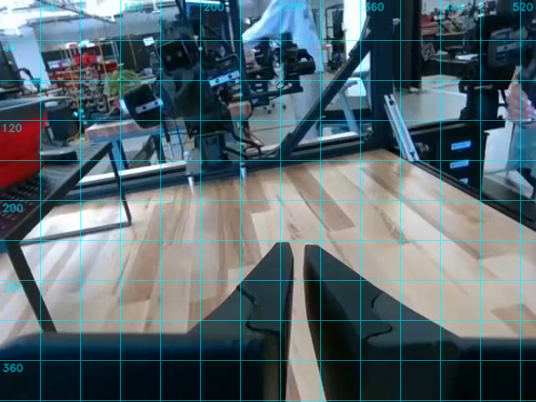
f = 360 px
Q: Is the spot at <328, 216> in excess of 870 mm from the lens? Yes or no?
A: no
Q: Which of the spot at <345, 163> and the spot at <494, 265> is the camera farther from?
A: the spot at <345, 163>
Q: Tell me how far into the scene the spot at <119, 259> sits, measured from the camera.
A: 505 mm
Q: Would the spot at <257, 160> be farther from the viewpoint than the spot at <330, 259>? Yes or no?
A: yes
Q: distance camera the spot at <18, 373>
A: 34 mm
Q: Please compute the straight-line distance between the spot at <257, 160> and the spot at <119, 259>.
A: 354 mm
